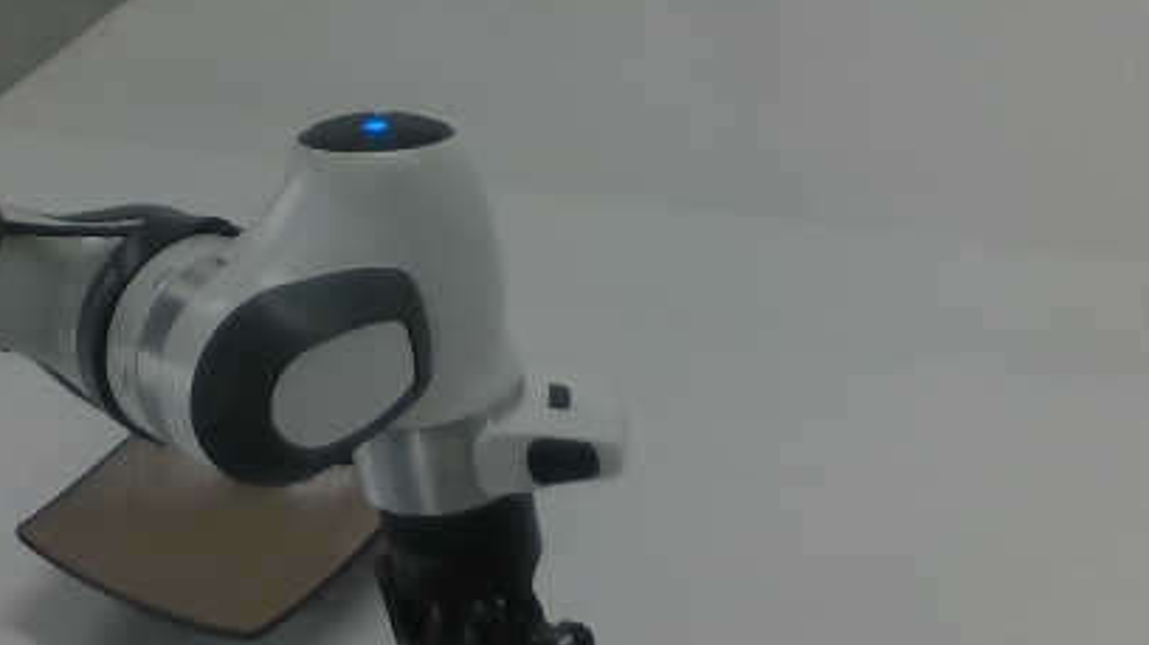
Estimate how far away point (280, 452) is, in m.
0.690
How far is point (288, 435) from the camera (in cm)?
68.8
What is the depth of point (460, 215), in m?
0.732
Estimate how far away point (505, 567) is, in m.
0.800
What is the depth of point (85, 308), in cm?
74.9
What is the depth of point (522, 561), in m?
0.806
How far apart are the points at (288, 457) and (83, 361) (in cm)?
11.6
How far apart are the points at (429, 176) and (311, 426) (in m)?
0.117
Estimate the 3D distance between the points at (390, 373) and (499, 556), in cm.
13.8
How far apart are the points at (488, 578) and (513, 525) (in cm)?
2.8
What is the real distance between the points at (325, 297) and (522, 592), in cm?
20.4
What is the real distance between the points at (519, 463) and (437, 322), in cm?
8.1
